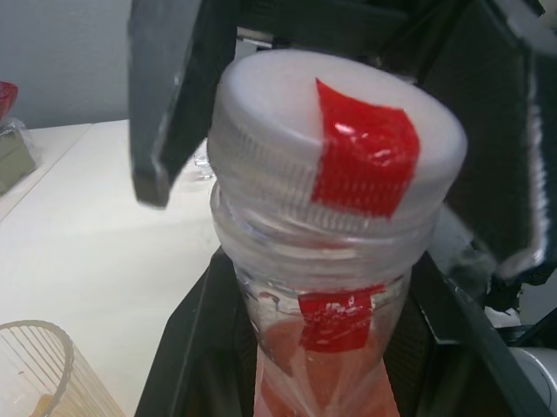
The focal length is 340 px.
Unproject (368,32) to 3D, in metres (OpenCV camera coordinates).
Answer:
(0.021, -0.041, 0.079)

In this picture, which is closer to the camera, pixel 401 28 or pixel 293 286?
pixel 293 286

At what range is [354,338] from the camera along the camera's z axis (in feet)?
0.184

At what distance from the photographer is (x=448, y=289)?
0.061 metres

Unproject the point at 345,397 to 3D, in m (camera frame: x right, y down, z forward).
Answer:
(0.013, 0.037, 0.067)

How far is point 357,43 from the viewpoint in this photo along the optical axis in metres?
0.081

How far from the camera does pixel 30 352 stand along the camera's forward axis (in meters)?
0.154

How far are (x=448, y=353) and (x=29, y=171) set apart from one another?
56.9cm

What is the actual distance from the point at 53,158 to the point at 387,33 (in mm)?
564

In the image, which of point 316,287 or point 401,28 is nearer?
point 316,287

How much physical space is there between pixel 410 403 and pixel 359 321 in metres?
0.021

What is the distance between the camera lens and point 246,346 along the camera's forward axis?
6.0 cm

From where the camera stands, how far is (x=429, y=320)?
0.056 meters

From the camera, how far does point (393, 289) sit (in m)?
0.056

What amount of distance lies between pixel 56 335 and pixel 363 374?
0.147 meters

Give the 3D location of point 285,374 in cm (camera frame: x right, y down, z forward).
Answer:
(0.1, 3.1, 6.3)

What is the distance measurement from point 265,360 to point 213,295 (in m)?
0.017

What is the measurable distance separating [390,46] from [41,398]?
20.4 centimetres

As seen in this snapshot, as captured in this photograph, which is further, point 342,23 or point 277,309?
point 342,23

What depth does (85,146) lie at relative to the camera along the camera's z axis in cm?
53.8

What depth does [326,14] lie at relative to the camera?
7.6cm
